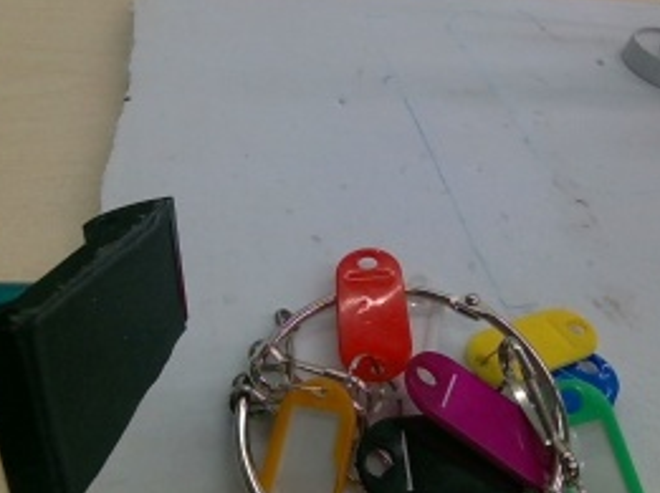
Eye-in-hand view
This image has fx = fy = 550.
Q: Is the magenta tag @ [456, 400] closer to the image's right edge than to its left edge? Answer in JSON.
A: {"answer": "yes"}
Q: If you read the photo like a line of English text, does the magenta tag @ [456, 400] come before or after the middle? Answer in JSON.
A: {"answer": "after"}
